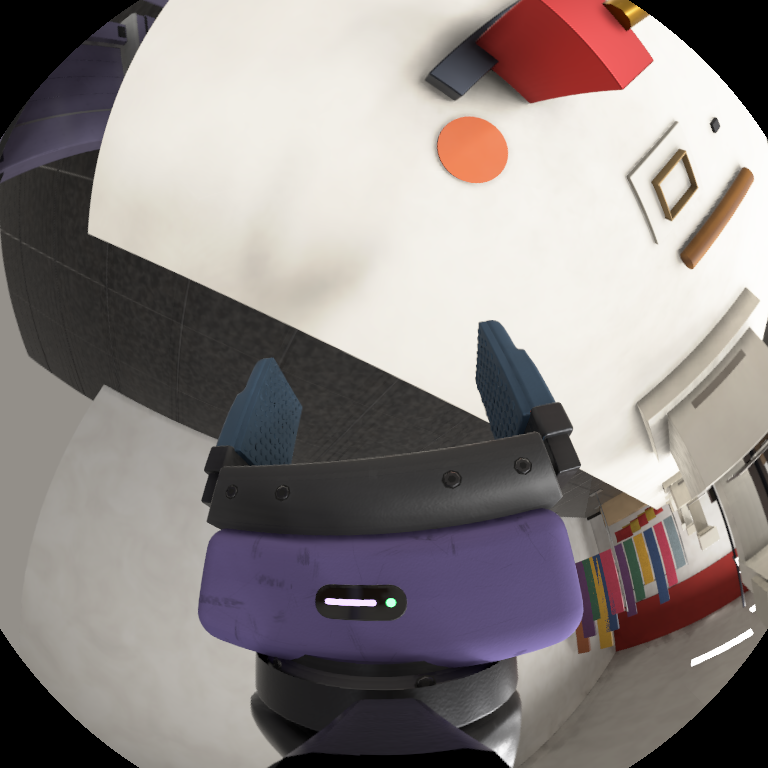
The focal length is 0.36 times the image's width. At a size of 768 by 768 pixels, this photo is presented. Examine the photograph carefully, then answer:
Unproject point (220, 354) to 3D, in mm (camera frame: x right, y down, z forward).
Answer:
(-900, -162, 1321)

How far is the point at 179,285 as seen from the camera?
1004 millimetres

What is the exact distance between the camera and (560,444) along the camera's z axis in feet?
0.216

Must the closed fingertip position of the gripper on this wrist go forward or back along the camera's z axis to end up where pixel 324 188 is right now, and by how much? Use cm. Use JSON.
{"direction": "forward", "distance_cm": 7.9}

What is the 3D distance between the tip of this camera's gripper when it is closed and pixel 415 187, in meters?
0.199

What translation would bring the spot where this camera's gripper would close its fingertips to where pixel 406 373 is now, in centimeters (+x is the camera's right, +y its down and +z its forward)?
(3.4, -0.7, 25.4)

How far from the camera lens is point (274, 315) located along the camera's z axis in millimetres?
309

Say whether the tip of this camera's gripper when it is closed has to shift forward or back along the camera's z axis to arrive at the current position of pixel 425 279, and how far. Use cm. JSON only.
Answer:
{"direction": "forward", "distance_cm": 15.3}

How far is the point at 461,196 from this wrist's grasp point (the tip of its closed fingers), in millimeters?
211

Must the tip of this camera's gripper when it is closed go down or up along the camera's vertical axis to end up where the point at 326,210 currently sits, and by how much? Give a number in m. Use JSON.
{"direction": "up", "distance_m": 0.161}

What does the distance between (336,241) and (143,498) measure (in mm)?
2129

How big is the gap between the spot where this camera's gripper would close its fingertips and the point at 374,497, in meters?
0.078

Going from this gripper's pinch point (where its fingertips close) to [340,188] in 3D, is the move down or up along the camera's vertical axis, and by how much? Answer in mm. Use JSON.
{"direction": "up", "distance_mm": 177}

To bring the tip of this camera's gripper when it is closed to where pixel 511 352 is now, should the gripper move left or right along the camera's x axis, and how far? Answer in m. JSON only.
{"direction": "right", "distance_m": 0.050}

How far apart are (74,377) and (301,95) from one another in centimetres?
302.7

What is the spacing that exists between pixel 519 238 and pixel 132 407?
2.549 metres

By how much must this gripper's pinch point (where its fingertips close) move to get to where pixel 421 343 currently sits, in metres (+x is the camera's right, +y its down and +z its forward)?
(0.051, -0.045, 0.217)

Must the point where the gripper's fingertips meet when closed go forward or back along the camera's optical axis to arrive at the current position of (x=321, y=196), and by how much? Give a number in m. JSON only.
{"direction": "forward", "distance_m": 0.084}

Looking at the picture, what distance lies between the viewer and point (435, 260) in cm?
26.8

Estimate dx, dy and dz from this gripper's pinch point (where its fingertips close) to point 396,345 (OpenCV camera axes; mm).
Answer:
(18, -42, 218)
